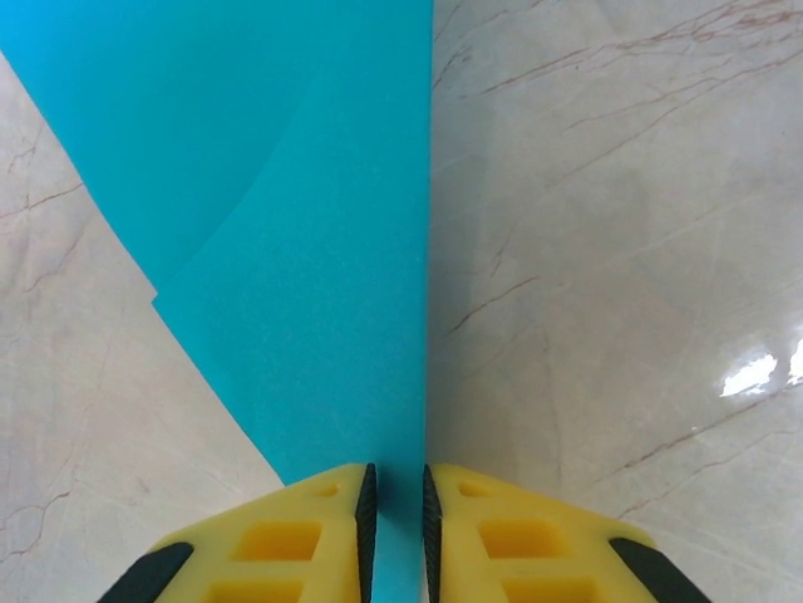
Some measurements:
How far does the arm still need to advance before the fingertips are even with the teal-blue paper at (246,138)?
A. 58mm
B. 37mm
B.
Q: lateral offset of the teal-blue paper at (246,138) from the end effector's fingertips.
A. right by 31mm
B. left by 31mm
B.
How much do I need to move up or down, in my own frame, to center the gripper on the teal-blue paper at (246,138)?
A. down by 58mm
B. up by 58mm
B.
